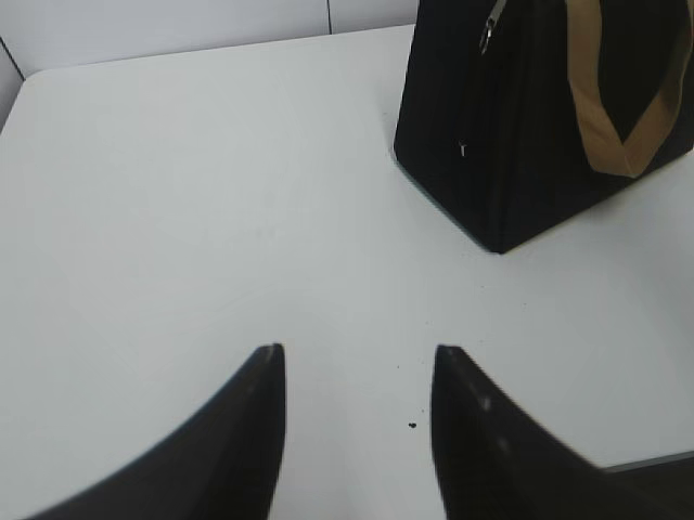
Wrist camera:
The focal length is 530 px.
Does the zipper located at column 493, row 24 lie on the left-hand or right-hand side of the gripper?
Confirmed: right.

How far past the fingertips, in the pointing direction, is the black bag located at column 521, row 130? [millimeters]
250 mm.

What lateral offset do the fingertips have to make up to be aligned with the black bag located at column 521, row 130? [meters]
Just about 0.107 m right.

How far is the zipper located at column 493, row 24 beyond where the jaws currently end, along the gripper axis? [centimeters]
24.6 cm along the approach axis.

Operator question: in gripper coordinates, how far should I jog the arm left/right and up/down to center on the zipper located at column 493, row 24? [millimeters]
It's 82 mm right and 84 mm up in the gripper's frame.

